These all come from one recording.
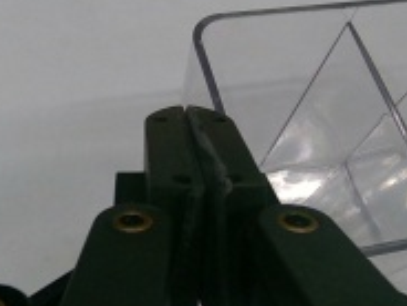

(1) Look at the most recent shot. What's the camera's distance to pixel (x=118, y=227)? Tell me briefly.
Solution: From the lens, pixel (x=118, y=227) is about 74 mm away.
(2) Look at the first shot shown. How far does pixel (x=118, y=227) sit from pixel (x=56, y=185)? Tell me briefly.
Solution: Pixel (x=56, y=185) and pixel (x=118, y=227) are 132 mm apart.
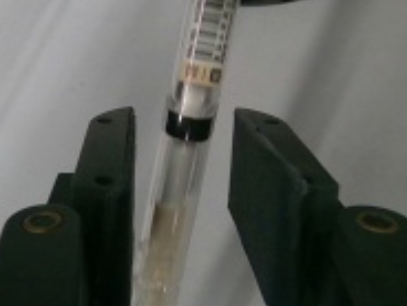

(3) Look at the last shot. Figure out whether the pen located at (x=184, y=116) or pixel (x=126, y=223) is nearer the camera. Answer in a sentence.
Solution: Looking at pixel (x=126, y=223) and the pen located at (x=184, y=116), what sits nearer the lens is pixel (x=126, y=223).
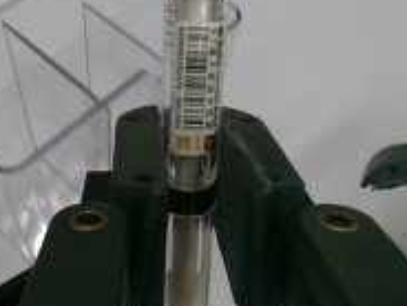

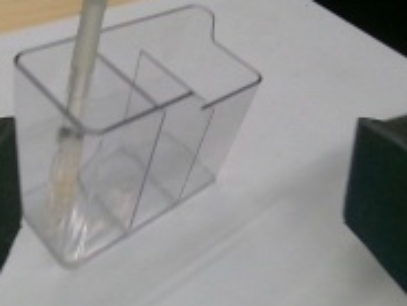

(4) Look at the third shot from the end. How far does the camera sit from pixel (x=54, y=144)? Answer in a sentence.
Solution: Seen from the camera, pixel (x=54, y=144) lies at a depth of 172 mm.
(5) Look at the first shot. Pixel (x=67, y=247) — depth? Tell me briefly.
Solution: Pixel (x=67, y=247) lies at roughly 186 mm from the camera.
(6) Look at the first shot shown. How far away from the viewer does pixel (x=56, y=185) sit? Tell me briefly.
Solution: The z-distance from the camera to pixel (x=56, y=185) is 196 mm.
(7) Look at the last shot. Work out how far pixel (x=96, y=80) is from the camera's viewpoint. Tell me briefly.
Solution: Pixel (x=96, y=80) lies at roughly 249 mm from the camera.
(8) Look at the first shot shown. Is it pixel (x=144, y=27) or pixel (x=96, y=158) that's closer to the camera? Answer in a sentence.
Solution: Comparing how far pixel (x=144, y=27) and pixel (x=96, y=158) are from the camera, the nearer is pixel (x=96, y=158).
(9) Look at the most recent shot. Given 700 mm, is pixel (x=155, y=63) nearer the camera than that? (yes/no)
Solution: Yes
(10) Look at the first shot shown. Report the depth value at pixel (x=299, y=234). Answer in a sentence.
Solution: Relative to the camera, pixel (x=299, y=234) sits at a depth of 74 mm.
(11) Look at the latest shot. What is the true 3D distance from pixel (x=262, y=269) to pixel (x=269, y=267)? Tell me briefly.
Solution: The straight-line distance between pixel (x=262, y=269) and pixel (x=269, y=267) is 5 mm.
